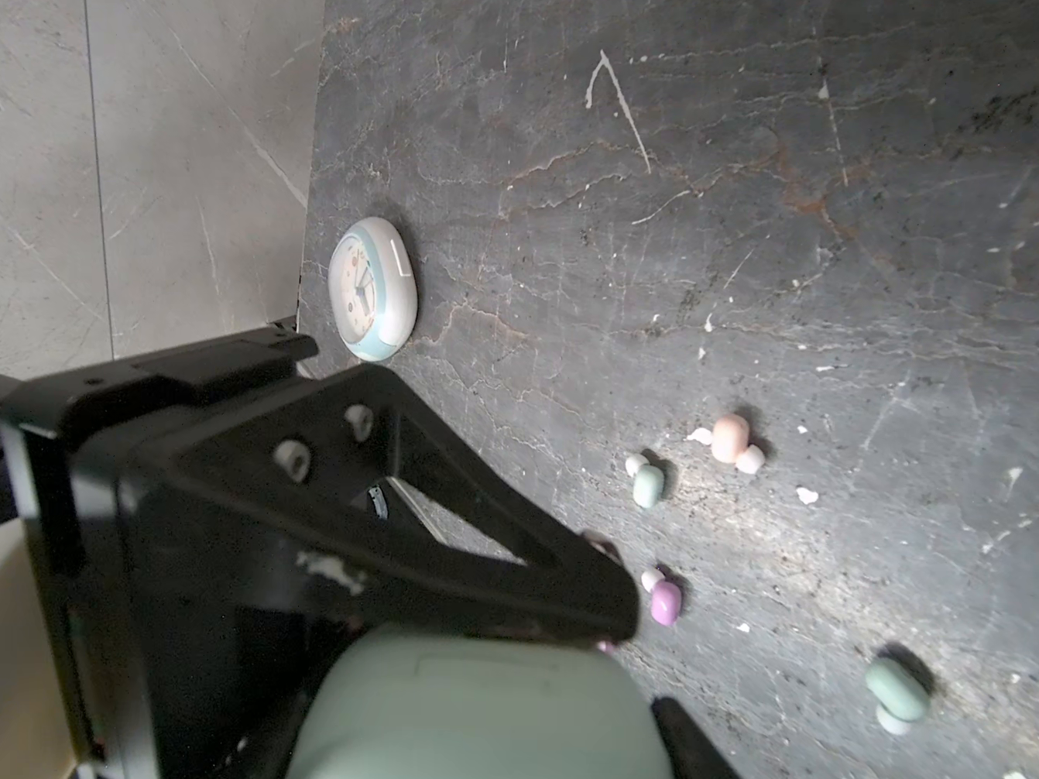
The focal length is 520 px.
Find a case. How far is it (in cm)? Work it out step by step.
Position in the image: (476, 761)
Endpoints: (291, 758), (668, 758)
Apparent span = 668 - 291 = 377 px
Actual span: about 5.6 cm
Depth = focal length * actual span / apparent span = 520 * 5.6 / 377 = 7.7 cm
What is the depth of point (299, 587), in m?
0.08
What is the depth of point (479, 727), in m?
0.07
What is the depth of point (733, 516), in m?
0.26
